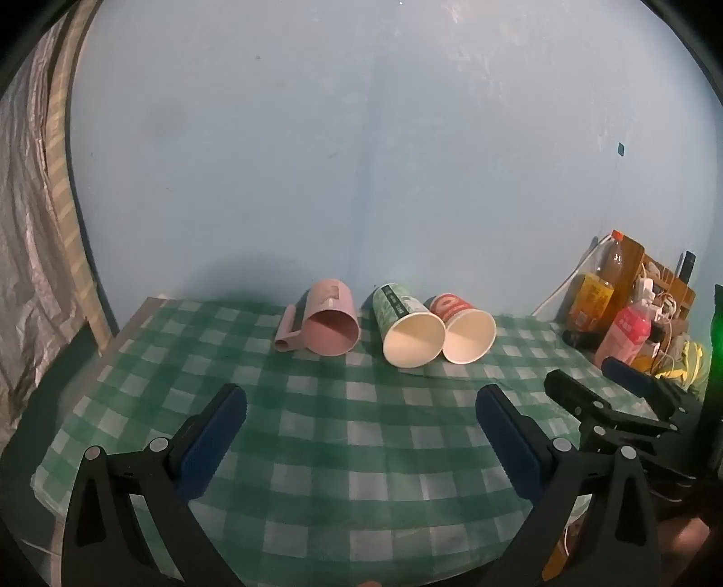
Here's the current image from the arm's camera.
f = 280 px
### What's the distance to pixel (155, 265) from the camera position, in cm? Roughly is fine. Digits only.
38

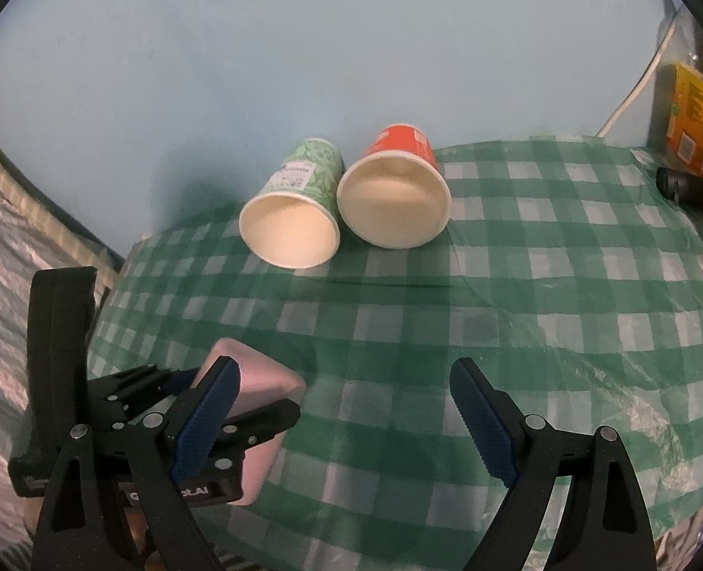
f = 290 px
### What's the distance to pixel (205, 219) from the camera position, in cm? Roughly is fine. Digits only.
40

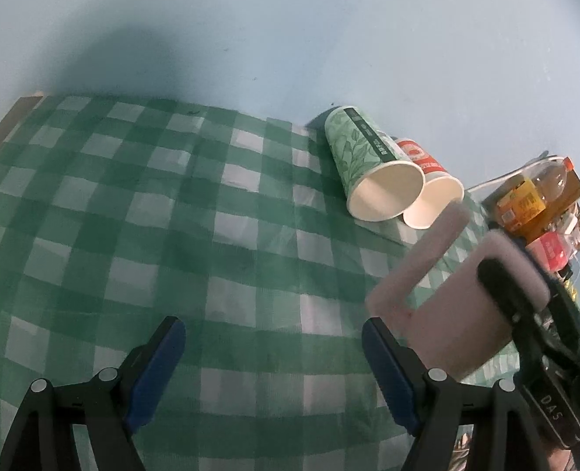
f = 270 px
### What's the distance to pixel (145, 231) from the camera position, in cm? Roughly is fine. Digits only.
18

